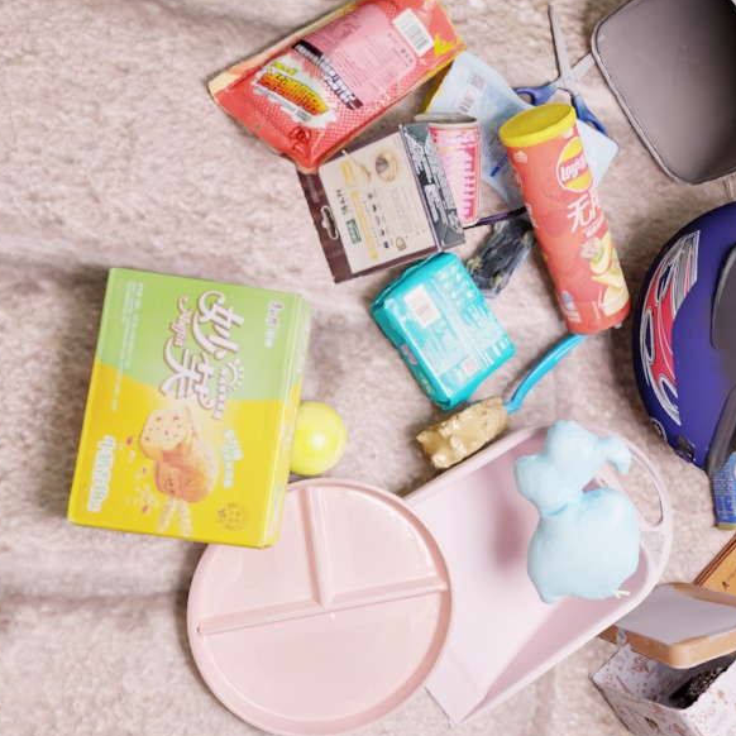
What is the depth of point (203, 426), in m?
0.906
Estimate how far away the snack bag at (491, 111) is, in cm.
111.8
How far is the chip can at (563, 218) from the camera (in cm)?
108.8
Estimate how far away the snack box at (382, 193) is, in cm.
103.3
